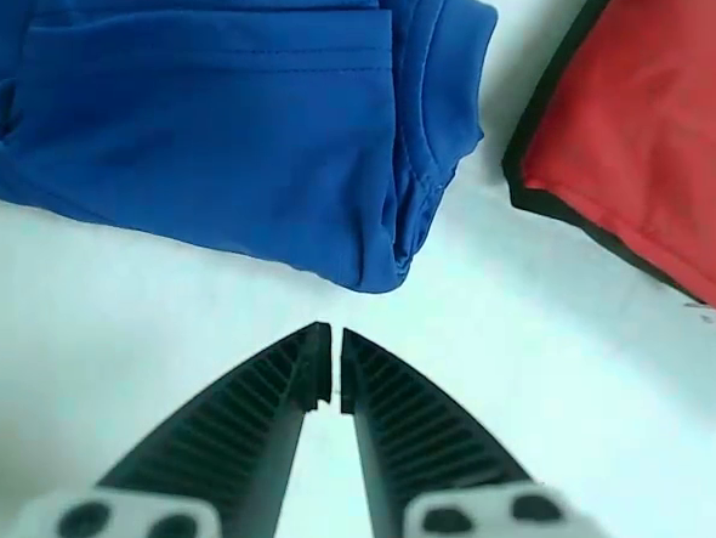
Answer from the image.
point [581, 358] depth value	21.2 cm
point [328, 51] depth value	17.4 cm
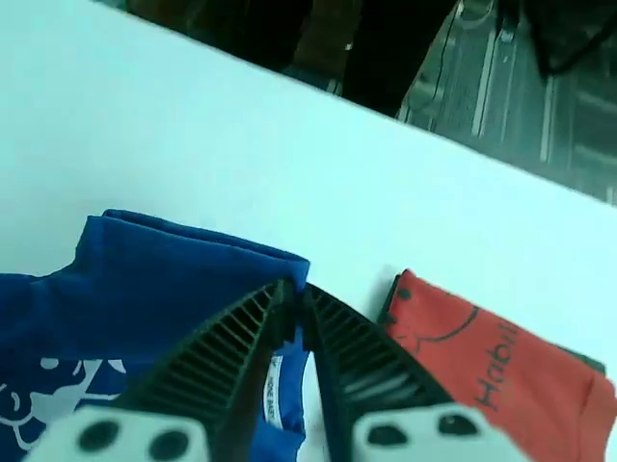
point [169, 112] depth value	37.5 cm
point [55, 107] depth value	35.8 cm
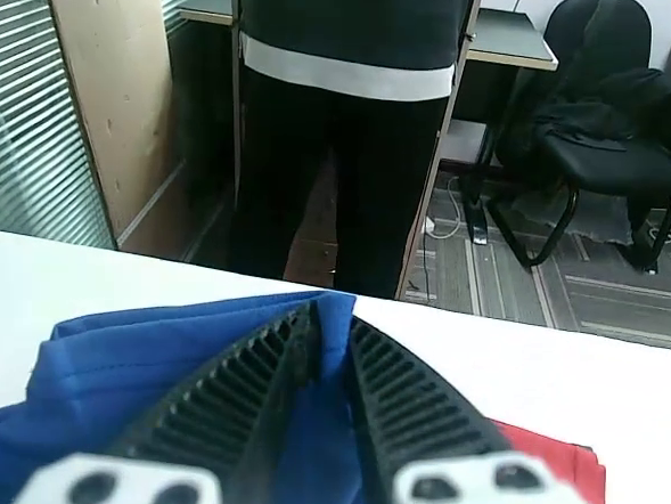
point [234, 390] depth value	10.0 cm
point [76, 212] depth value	140.6 cm
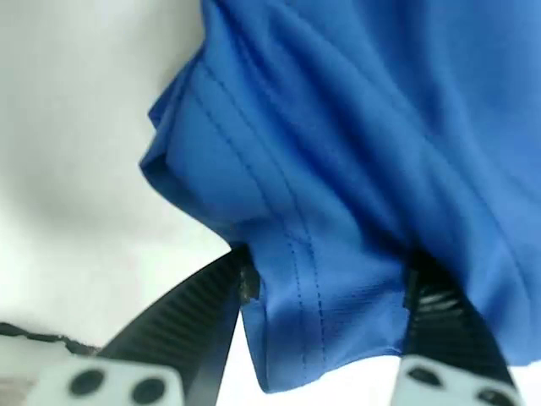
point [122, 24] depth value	9.2 cm
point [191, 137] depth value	10.1 cm
